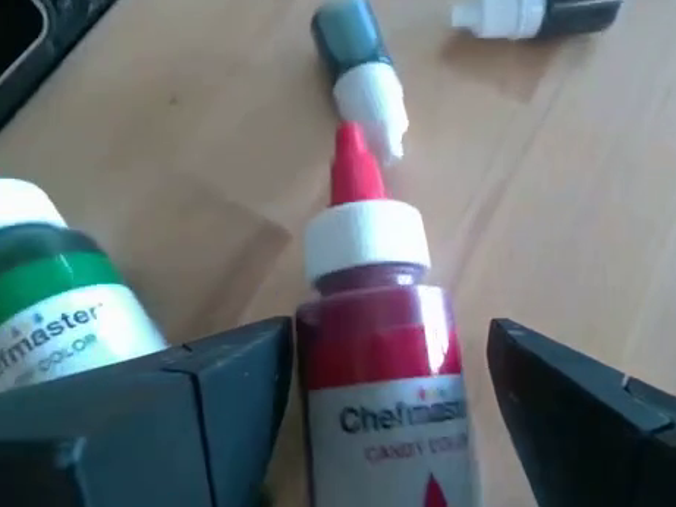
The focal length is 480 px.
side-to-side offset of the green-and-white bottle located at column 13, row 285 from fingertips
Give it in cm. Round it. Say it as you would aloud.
eight centimetres left
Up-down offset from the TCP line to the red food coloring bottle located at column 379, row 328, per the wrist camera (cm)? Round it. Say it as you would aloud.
one centimetre up
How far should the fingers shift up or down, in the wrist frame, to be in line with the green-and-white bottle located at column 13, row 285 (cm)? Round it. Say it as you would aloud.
two centimetres up
